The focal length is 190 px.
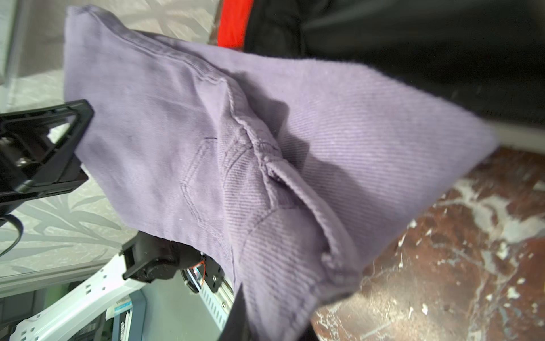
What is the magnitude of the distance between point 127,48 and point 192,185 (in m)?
0.14

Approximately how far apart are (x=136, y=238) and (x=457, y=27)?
1.736ft

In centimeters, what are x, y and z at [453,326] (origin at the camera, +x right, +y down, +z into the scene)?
(18.3, 14.0, 18.6)

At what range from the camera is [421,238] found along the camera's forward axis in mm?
208

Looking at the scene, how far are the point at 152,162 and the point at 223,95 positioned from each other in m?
0.11

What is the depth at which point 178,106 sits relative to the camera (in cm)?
18.4

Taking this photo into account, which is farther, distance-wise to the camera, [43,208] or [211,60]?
[43,208]

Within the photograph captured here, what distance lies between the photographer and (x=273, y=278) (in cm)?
6.1

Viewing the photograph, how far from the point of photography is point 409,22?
21.1 cm

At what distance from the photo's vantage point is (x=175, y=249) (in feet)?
1.28

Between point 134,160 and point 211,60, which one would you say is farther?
point 134,160

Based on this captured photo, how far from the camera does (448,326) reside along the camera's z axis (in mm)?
188

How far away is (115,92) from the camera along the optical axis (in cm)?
18.9

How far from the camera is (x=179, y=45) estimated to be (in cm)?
19.1

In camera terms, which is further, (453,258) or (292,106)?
(453,258)

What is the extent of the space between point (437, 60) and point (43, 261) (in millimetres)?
962

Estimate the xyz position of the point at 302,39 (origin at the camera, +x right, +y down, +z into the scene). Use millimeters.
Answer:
(53, -175, 273)
